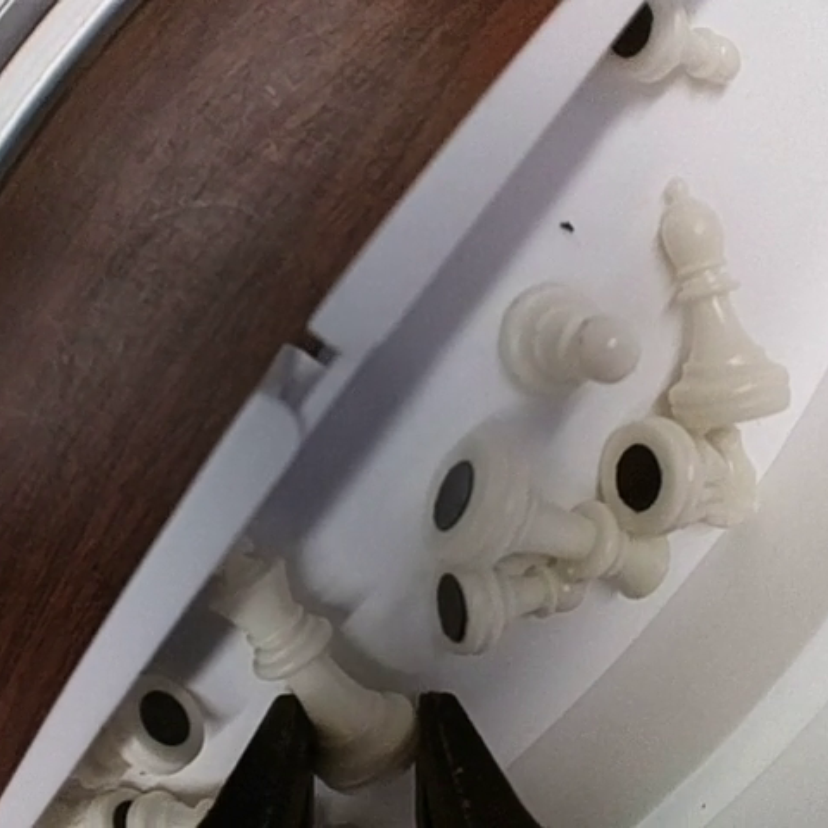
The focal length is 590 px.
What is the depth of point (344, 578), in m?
0.089
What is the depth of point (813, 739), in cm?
10.9
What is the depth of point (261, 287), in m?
0.084
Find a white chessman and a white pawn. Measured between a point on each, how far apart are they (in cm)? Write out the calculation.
White chessman: at (732, 383), depth ~ 7.2 cm
White pawn: at (559, 344), depth ~ 7.6 cm
Difference across the image ~ 2.7 cm
Depth difference = 7.6 - 7.2 = 0.4 cm
Distance = sqrt(difference across the image**2 + depth difference**2) = sqrt(2.7**2 + 0.4**2) = 2.7 cm
